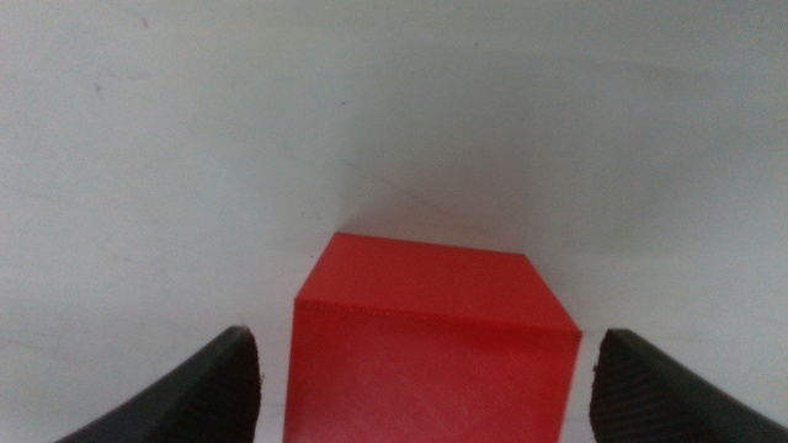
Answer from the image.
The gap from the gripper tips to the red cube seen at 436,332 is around 0.019 metres.
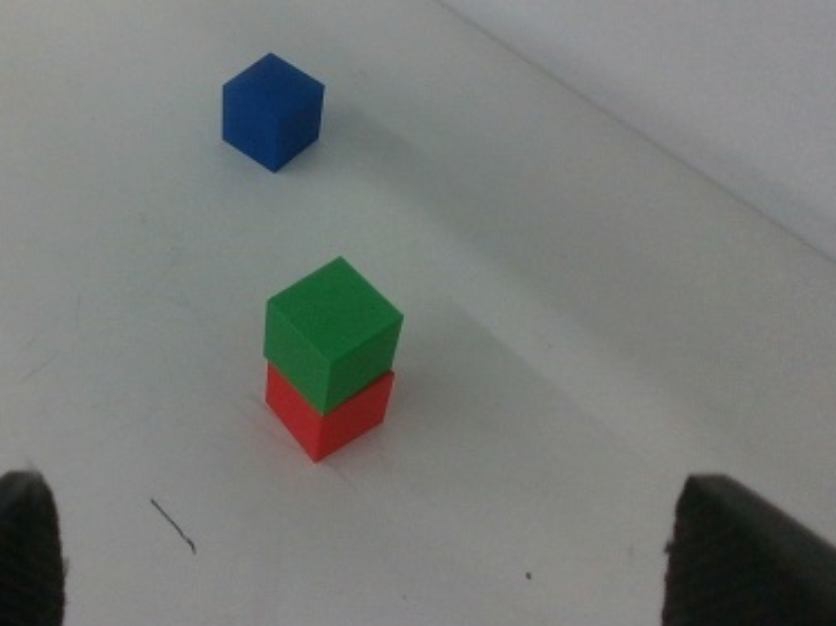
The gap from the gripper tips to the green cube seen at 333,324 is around 0.380 metres.
